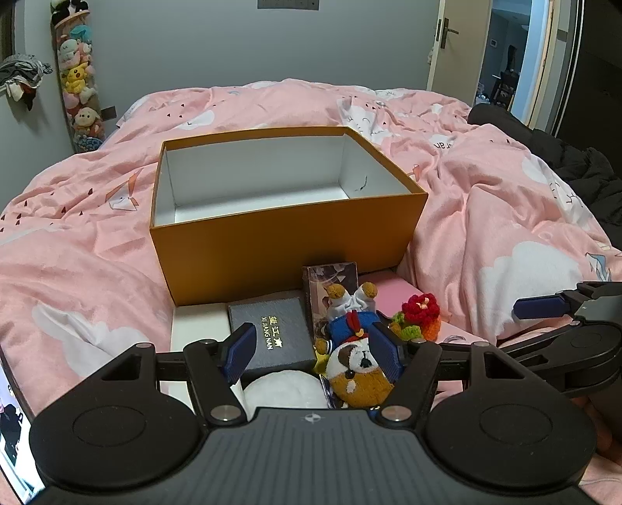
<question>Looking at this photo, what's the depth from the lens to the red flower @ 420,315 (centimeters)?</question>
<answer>25 cm or so.</answer>
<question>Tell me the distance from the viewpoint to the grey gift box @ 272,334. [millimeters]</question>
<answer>That's 268 mm.</answer>
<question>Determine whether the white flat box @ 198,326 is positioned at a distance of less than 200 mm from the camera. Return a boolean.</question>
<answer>false</answer>
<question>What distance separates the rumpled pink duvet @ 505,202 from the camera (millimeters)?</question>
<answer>Roughly 323 mm.</answer>
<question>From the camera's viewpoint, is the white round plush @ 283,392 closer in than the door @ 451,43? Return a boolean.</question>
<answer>true</answer>
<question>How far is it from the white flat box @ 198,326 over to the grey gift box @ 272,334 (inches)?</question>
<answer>~3 in</answer>
